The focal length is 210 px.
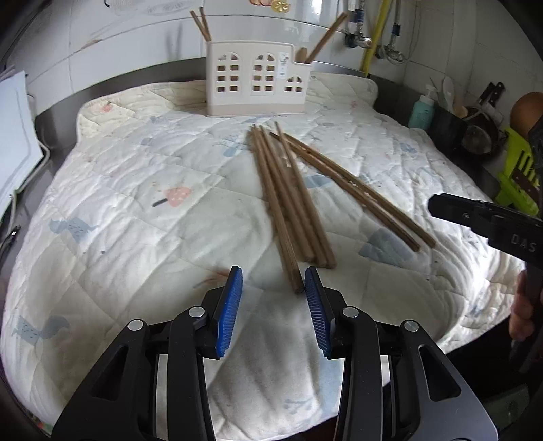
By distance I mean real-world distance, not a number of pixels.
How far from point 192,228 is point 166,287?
0.170 ft

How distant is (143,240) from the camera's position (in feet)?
0.451

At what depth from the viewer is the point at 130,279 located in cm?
11.4

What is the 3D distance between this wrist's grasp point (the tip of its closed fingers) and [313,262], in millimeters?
29

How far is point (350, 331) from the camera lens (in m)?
0.068

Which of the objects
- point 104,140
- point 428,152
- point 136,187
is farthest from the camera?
point 428,152

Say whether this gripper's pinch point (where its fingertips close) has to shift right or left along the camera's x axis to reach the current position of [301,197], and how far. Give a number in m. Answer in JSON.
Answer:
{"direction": "right", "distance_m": 0.025}

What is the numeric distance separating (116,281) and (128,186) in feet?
0.369

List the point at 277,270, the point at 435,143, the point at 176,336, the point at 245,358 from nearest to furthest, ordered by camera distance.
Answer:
1. the point at 176,336
2. the point at 245,358
3. the point at 277,270
4. the point at 435,143

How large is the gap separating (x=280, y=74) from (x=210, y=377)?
1.334 feet

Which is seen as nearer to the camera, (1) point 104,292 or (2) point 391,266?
(1) point 104,292

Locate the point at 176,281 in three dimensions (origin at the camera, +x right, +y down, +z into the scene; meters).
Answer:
(-0.062, 0.040, 0.120)

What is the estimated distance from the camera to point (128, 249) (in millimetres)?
130

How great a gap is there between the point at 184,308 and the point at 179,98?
420mm

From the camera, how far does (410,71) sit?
46.5 centimetres

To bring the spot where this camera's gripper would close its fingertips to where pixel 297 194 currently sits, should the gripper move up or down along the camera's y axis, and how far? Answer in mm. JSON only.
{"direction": "up", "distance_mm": 57}

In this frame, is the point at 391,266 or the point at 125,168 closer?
the point at 391,266

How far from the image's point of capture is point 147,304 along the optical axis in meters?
0.105

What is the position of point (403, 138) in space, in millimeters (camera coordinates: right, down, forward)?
(272, -169, 354)

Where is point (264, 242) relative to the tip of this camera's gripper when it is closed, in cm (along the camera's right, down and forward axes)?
(-0.7, -1.9, 1.9)

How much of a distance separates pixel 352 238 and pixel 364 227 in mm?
20

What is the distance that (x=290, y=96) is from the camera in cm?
34.4

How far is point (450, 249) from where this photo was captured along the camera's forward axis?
153 mm

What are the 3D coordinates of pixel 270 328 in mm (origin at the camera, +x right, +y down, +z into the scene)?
(-2, 61, 106)

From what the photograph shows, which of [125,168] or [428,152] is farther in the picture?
[428,152]

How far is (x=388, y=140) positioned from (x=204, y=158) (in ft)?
1.071

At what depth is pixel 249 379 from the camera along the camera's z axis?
8.4cm
